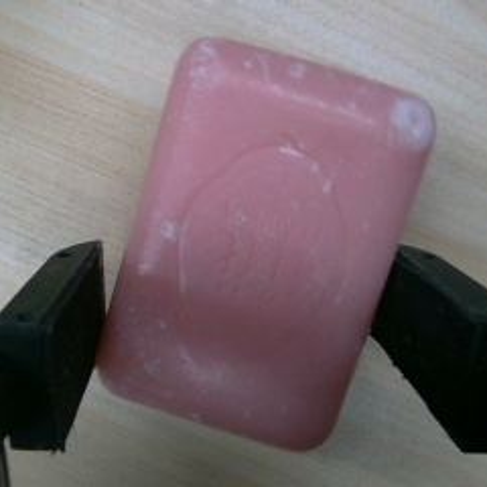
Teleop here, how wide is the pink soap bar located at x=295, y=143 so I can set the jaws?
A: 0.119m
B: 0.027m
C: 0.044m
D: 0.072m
C: 0.044m

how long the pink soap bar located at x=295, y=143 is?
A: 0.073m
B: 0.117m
A: 0.073m

